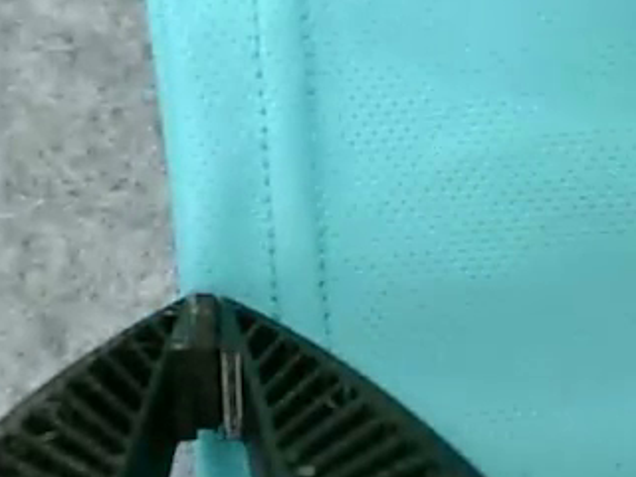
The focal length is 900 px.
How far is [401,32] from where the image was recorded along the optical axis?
11.9cm

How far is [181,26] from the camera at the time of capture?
0.387 feet

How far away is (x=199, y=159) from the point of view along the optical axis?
0.121 metres

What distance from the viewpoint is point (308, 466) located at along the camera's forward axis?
3.70 inches

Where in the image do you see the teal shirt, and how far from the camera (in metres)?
[535, 109], 0.121 metres

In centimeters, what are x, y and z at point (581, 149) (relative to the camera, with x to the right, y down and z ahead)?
(3.5, -1.2, 12.1)

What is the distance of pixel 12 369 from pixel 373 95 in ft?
0.213

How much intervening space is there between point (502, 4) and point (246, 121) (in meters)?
0.037

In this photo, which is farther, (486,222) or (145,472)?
(486,222)

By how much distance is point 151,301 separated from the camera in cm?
12.9

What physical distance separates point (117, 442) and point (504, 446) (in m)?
0.055

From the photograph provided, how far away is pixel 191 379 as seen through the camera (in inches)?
4.40

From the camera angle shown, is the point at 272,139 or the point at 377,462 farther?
the point at 272,139

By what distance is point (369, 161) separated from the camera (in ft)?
0.398

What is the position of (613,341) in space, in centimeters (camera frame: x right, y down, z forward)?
(3.9, 1.3, 12.5)

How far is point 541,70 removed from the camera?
12.0 cm

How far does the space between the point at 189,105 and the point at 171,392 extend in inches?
1.49

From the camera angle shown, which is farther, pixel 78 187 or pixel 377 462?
pixel 78 187
